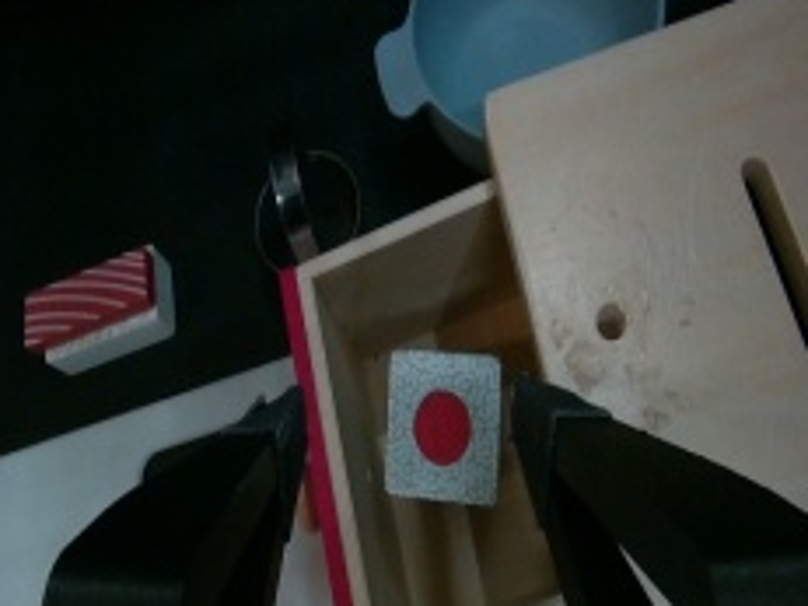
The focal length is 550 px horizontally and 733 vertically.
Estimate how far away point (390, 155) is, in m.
0.332
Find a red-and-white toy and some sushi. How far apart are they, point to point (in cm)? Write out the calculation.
Red-and-white toy: pixel (96, 303), depth ~ 31.4 cm
Sushi: pixel (442, 422), depth ~ 18.6 cm
Gap across the image ~ 18.5 cm
Depth gap = 31.4 - 18.6 = 12.8 cm
Straight-line distance = sqrt(gap across the image**2 + depth gap**2) = sqrt(18.5**2 + 12.8**2) = 22.5 cm
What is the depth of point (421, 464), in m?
0.187
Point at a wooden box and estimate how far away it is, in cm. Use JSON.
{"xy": [662, 208], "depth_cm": 17.6}
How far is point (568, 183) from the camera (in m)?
0.184
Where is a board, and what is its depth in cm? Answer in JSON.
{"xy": [43, 509], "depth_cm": 31.5}
